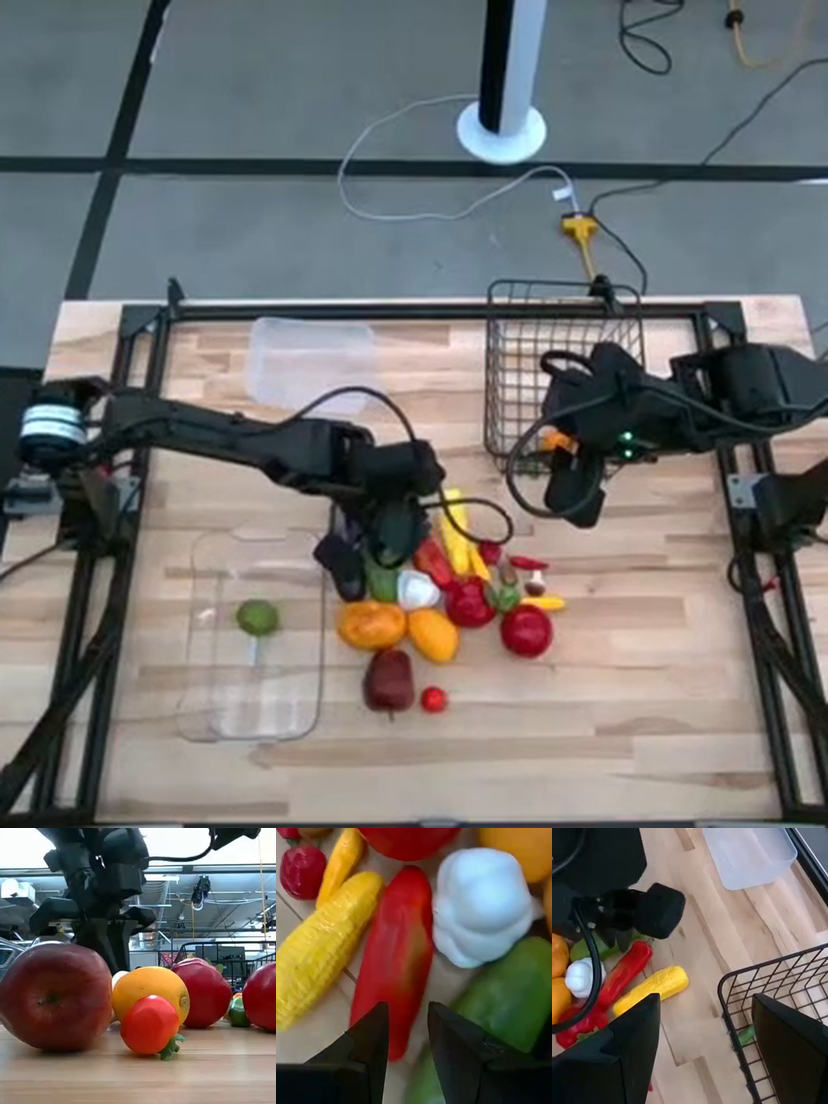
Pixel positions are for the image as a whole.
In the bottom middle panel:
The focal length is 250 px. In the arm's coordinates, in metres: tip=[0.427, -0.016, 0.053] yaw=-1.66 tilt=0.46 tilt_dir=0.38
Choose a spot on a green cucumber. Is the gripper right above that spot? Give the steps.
Green cucumber: pixel (507, 1000)
Spot straight below the gripper: (417, 1004)
Gap right in the image ≈ 0.046 m
Gap up in the image ≈ 0.004 m
Image right, in the arm's axes = (cos(yaw), sin(yaw)) = (cos(-1.66), sin(-1.66)) = (-0.089, -0.996)
Image up, in the arm's axes = (-sin(yaw), cos(yaw)) = (0.996, -0.089)
Move = gap right × image right + gap up × image up = 0.046 × (-0.089, -0.996) + 0.004 × (0.996, -0.089) = (0.000, -0.046) m
New position = tip + move = (0.427, -0.016) + (0.000, -0.046) = (0.427, -0.062) m
Distance to move = √(0.000² + (-0.046)²) = 0.046 m
Lined up (within 0.02 m)? 0.046 ≥ 0.02, so no
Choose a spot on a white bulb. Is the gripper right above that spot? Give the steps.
White bulb: pixel (481, 905)
Spot straight below the gripper: (417, 1004)
Gap right in the image ≈ 0.032 m
Gap up in the image ≈ 0.047 m
Image right, in the arm's axes = (cos(yaw), sin(yaw)) = (cos(-1.66), sin(-1.66)) = (-0.089, -0.996)
Image up, in the arm's axes = (-sin(yaw), cos(yaw)) = (0.996, -0.089)
Move = gap right × image right + gap up × image up = 0.032 × (-0.089, -0.996) + 0.047 × (0.996, -0.089) = (0.044, -0.036) m
New position = tip + move = (0.427, -0.016) + (0.044, -0.036) = (0.471, -0.052) m
Distance to move = √(0.044² + (-0.036)²) = 0.057 m
Lined up (within 0.02 m)? 0.057 ≥ 0.02, so no
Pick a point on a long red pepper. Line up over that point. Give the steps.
Long red pepper: pixel (396, 959)
Spot straight below the gripper: (417, 1004)
Gap right in the image ≈ -0.011 m
Gap up in the image ≈ 0.026 m
Image right, in the arm's axes = (cos(yaw), sin(yaw)) = (cos(-1.66), sin(-1.66)) = (-0.089, -0.996)
Image up, in the arm's axes = (-sin(yaw), cos(yaw)) = (0.996, -0.089)
Move = gap right × image right + gap up × image up = -0.011 × (-0.089, -0.996) + 0.026 × (0.996, -0.089) = (0.027, 0.009) m
New position = tip + move = (0.427, -0.016) + (0.027, 0.009) = (0.454, -0.007) m
Distance to move = √(0.027² + 0.009²) = 0.028 m
Lined up already (within 0.02 m)? 0.028 ≥ 0.02, so no
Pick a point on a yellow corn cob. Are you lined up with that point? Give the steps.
Yellow corn cob: pixel (311, 954)
Spot straight below the gripper: (417, 1004)
Gap right in the image ≈ -0.061 m
Gap up in the image ≈ 0.030 m
Image right, in the arm's axes = (cos(yaw), sin(yaw)) = (cos(-1.66), sin(-1.66)) = (-0.089, -0.996)
Image up, in the arm's axes = (-sin(yaw), cos(yaw)) = (0.996, -0.089)
Move = gap right × image right + gap up × image up = -0.061 × (-0.089, -0.996) + 0.030 × (0.996, -0.089) = (0.035, 0.058) m
New position = tip + move = (0.427, -0.016) + (0.035, 0.058) = (0.462, 0.042) m
Distance to move = √(0.035² + 0.058²) = 0.068 m
Lined up (within 0.02 m)? 0.068 ≥ 0.02, so no
